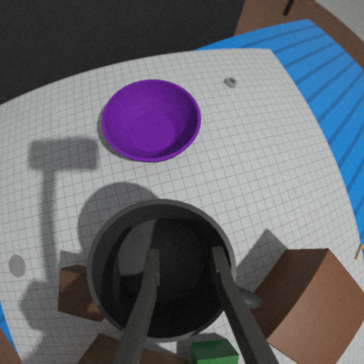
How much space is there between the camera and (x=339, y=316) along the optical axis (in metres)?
0.117

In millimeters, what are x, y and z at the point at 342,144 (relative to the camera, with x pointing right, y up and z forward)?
(239, 54, 248)

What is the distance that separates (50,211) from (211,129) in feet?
0.625

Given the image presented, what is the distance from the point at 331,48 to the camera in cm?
32.8

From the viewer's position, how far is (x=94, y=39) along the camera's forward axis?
0.335 metres

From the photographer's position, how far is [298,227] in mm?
205

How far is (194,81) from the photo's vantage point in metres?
0.244

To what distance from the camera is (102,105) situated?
22.3 centimetres

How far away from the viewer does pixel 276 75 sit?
0.873 ft

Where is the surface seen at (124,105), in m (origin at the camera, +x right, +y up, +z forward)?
(-0.059, 0.080, 0.204)

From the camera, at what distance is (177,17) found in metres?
0.412

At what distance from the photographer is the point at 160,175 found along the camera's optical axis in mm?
206

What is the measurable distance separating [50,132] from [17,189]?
0.076m

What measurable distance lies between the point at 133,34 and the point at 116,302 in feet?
1.630

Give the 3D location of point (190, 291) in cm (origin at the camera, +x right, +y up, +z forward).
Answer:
(0.9, -9.8, 17.4)

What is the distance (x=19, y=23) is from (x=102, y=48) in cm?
19.5
